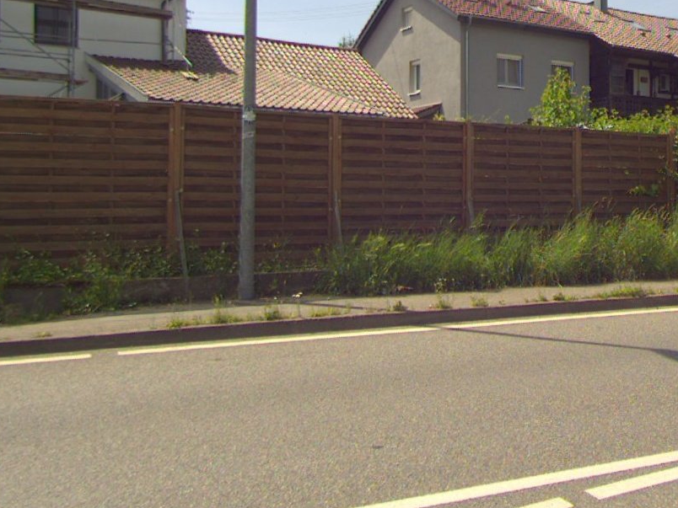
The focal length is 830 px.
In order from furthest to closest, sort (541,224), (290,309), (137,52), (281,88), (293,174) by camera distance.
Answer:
(137,52) → (281,88) → (541,224) → (293,174) → (290,309)

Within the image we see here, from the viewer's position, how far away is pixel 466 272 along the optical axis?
32.8 feet

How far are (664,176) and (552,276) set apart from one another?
3.48 meters

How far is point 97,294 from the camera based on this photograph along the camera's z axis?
889cm

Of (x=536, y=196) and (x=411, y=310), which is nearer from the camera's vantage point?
(x=411, y=310)

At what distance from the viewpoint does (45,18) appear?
24414mm

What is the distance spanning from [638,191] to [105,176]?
25.0 ft

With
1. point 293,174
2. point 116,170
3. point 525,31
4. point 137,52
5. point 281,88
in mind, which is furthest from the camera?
point 525,31

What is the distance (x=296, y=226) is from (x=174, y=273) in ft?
5.18

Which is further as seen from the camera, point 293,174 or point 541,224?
point 541,224

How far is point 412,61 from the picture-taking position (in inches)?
1384

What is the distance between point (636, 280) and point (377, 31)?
29.3m

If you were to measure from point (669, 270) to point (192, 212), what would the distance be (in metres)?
6.28

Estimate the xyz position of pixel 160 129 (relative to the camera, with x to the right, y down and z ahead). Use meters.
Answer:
(-1.89, -1.31, 9.31)

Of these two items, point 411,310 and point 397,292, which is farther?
point 397,292

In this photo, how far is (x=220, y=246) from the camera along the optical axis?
31.8 ft

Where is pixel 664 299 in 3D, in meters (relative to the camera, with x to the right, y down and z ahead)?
(3.71, 0.52, 9.13)

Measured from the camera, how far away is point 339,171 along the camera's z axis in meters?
10.3

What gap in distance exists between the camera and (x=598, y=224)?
10.8 meters

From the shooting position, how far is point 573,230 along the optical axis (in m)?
10.4

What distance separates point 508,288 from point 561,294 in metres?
0.86

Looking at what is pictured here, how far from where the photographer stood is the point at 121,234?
925cm

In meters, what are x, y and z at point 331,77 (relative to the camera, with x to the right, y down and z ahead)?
(-0.21, -5.54, 27.05)
